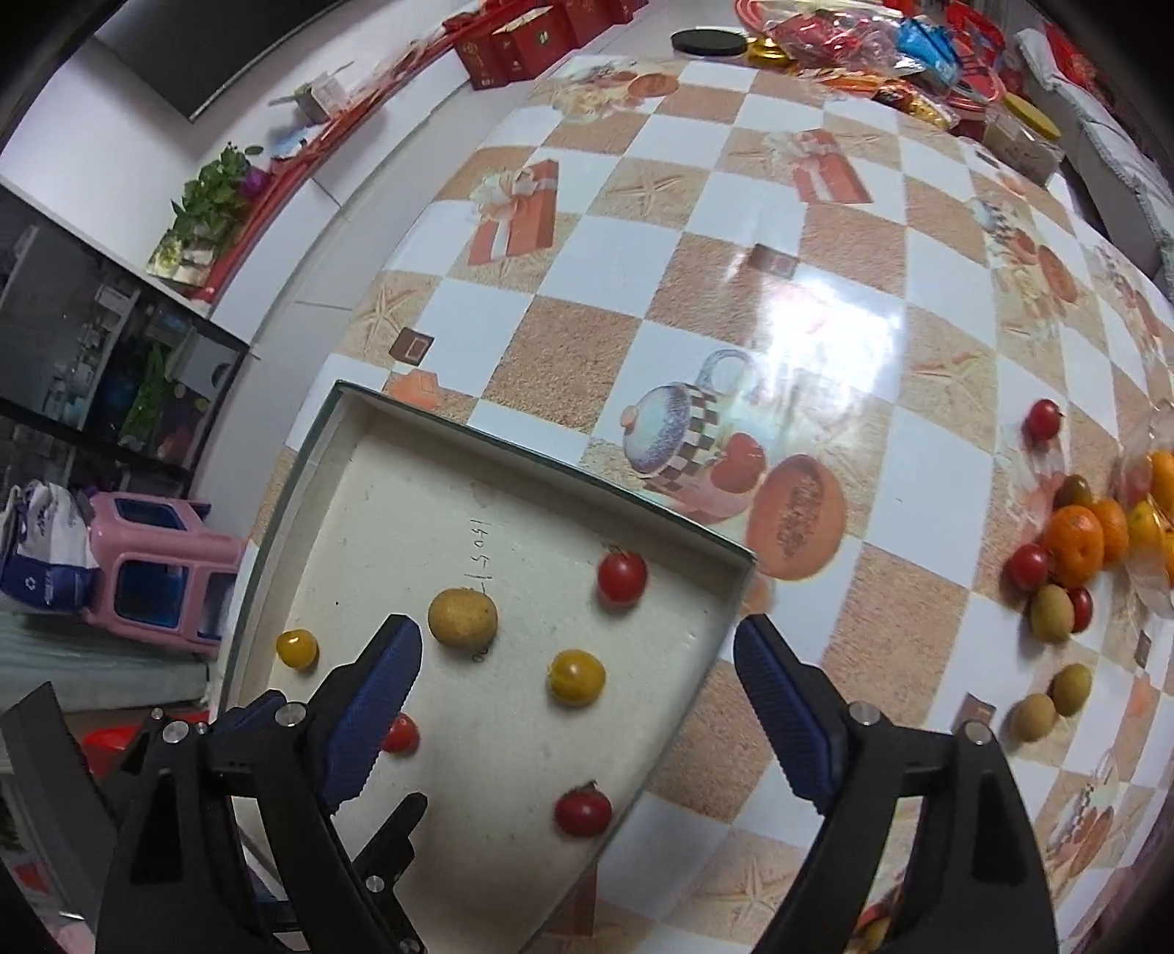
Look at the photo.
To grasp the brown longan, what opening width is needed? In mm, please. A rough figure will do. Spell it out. Twenty-eight millimetres.
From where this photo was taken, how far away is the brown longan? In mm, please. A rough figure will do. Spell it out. One hundred sixty-four millimetres.
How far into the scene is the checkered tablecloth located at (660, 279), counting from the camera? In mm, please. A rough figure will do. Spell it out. Two hundred seven millimetres.
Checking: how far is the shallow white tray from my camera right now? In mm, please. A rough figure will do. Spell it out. One hundred seventy-nine millimetres.
